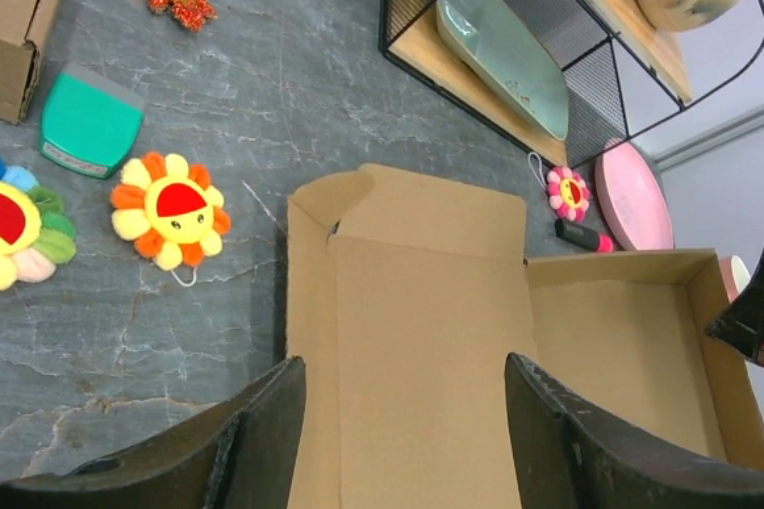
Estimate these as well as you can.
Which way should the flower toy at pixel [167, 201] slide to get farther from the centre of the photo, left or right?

Left

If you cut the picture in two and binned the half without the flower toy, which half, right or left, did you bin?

Right

